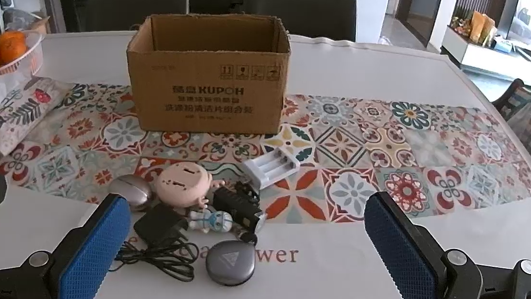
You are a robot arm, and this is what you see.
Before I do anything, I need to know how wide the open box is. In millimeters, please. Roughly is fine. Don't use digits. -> two hundred twenty-six millimetres
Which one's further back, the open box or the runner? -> the runner
